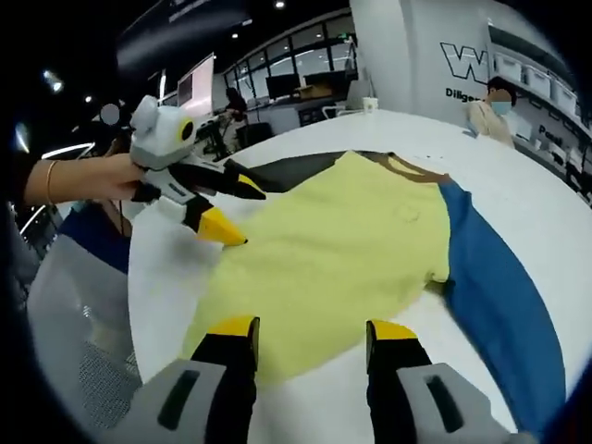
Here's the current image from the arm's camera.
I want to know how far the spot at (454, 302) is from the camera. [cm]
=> 12.5 cm.
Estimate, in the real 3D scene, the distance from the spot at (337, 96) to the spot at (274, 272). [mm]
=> 2444 mm.
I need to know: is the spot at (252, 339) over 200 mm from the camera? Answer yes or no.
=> No.
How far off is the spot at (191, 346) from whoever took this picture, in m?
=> 0.133 m.
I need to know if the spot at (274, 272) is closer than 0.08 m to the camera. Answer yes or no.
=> No.
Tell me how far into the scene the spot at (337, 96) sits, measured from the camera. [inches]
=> 76.2 in.
